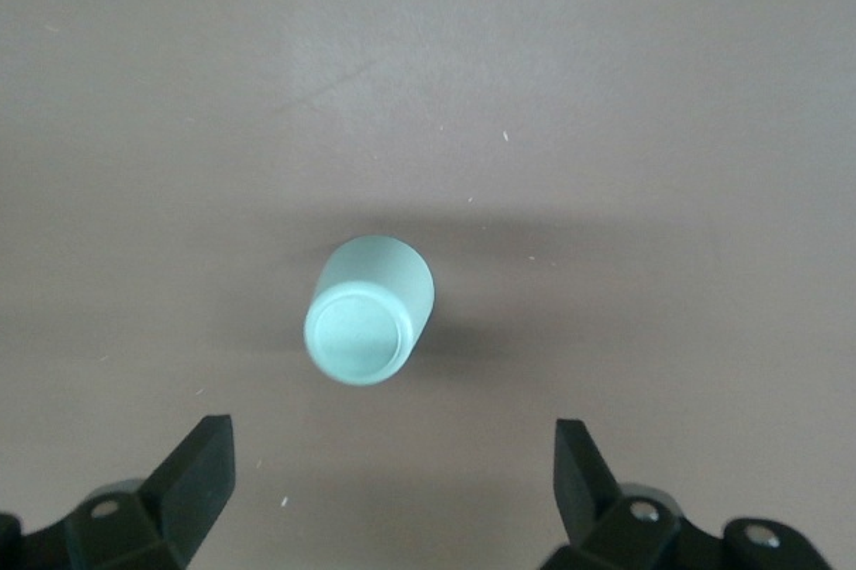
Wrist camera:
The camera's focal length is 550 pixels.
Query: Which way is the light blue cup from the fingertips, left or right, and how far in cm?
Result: 2.1 cm left
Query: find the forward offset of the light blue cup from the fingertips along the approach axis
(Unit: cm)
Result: approximately 11.2 cm
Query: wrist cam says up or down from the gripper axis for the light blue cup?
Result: up
